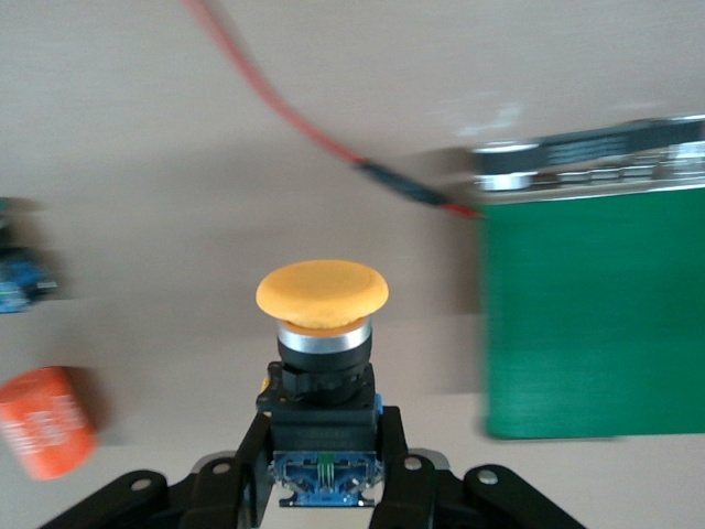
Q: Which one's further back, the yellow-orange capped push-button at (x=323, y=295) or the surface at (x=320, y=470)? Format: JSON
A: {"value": "surface at (x=320, y=470)"}
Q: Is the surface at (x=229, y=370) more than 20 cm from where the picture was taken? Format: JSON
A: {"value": true}
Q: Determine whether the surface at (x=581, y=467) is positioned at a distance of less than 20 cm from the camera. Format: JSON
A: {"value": false}
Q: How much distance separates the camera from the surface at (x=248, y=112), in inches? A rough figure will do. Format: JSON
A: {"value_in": 10}
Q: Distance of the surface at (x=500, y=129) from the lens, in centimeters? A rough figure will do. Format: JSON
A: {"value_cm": 25}
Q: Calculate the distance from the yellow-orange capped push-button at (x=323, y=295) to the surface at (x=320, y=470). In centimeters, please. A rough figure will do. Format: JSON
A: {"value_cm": 6}
